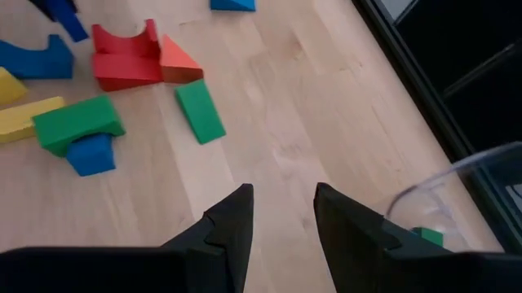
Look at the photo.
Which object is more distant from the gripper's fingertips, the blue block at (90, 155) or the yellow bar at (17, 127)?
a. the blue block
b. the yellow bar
b
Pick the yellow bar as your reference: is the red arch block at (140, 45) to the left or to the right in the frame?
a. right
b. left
a
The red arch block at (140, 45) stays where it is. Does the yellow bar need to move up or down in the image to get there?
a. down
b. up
b
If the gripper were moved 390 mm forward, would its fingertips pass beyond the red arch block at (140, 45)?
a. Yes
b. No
a
